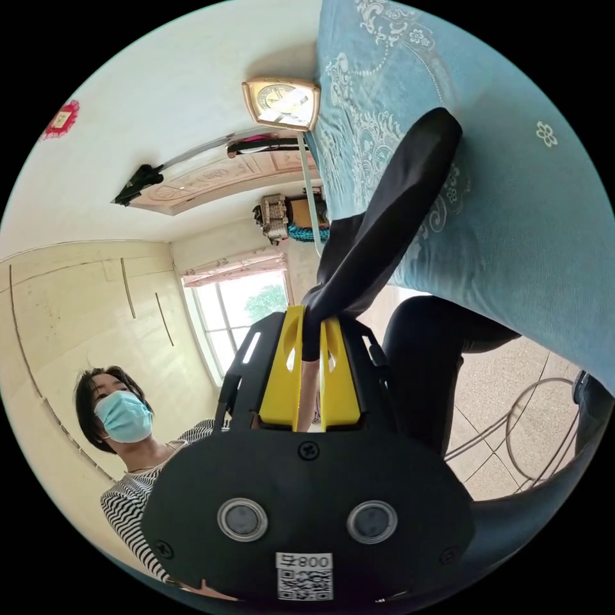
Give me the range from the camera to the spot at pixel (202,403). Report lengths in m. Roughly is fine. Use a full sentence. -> Along the camera's viewing axis, the spot at pixel (202,403) is 3.88 m out.
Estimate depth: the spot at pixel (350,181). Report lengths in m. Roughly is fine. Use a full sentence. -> From the lens, the spot at pixel (350,181) is about 0.58 m away.
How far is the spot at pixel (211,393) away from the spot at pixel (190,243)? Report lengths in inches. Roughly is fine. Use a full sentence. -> The distance separating the spot at pixel (211,393) and the spot at pixel (190,243) is roughly 156 in.
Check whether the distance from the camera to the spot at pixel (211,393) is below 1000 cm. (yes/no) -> Yes
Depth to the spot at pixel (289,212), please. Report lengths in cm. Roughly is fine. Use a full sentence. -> Along the camera's viewing axis, the spot at pixel (289,212) is 256 cm out.
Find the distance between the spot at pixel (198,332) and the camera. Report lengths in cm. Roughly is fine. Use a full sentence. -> The distance between the lens and the spot at pixel (198,332) is 404 cm.
